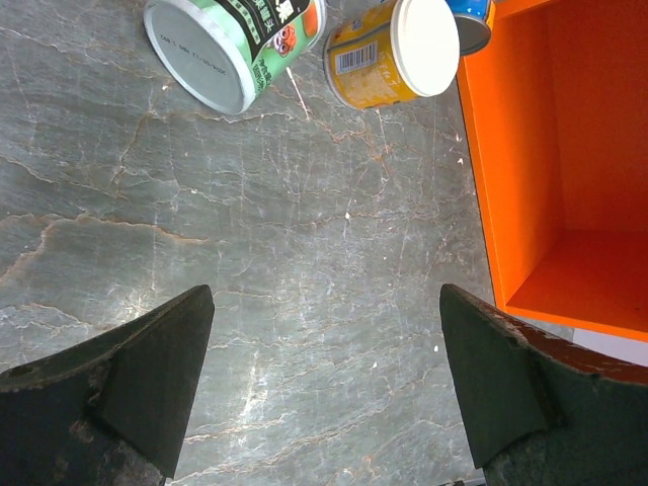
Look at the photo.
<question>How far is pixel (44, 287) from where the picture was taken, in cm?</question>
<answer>Maybe 18.8 cm.</answer>
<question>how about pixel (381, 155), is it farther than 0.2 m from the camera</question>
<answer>Yep.</answer>
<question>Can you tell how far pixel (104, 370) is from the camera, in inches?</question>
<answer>It's roughly 3.1 in from the lens.</answer>
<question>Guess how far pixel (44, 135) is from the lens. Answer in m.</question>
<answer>I'd say 0.183 m.</answer>
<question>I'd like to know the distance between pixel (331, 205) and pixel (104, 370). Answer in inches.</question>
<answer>Looks like 9.4 in.</answer>
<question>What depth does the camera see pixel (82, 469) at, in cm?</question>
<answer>The depth is 7.4 cm.</answer>
